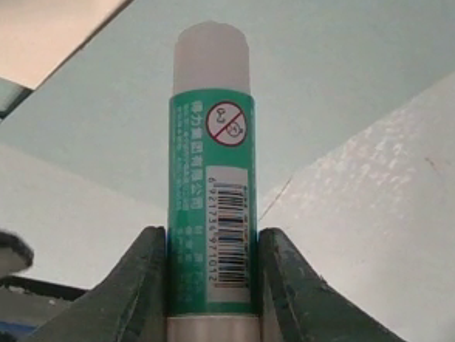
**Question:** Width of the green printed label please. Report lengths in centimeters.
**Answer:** 1.8

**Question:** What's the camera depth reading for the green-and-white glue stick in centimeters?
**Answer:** 12.7

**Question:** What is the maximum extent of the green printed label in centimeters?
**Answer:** 4.7

